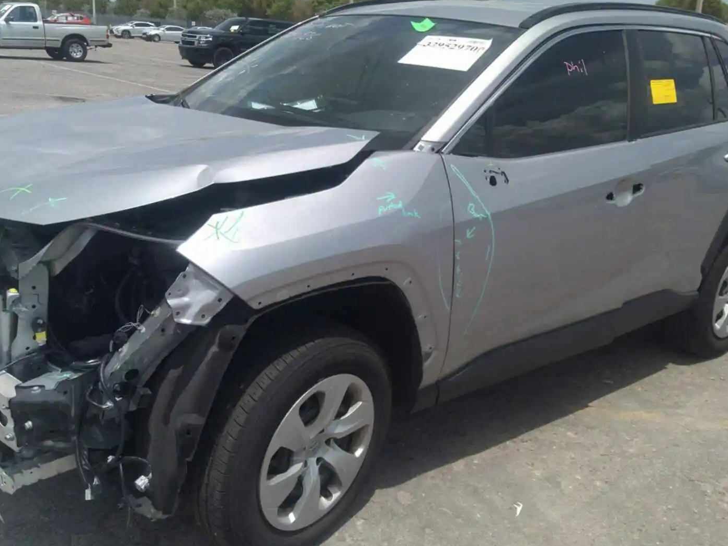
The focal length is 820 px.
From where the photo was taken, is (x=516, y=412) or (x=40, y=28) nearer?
(x=516, y=412)

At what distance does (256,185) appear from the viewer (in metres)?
2.70

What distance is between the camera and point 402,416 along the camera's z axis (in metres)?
3.90

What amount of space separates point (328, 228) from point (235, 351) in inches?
19.2

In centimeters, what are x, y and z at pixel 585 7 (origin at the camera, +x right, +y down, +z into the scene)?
(103, -124, 377)

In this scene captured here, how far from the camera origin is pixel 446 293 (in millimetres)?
3020

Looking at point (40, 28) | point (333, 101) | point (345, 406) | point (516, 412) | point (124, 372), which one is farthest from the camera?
point (40, 28)

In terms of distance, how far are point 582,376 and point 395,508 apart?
1.80 meters

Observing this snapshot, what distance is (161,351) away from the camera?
2.42m

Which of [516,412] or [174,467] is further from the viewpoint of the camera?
[516,412]

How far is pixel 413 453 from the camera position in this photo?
365cm

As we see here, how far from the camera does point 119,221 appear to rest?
2580 mm

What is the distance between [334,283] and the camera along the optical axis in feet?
8.70

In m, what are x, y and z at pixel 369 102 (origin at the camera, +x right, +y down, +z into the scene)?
(0.02, -0.71, 3.38)

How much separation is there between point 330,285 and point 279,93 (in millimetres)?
1335

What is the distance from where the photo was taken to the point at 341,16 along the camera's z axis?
4156 millimetres

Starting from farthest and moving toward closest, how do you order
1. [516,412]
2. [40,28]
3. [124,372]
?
[40,28]
[516,412]
[124,372]

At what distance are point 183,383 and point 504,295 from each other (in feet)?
4.60

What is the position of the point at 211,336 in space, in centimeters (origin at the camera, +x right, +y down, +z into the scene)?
(-46, 19, 244)

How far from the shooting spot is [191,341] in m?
2.45

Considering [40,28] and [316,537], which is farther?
[40,28]

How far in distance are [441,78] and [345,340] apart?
1220 mm

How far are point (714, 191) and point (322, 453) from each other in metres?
2.65
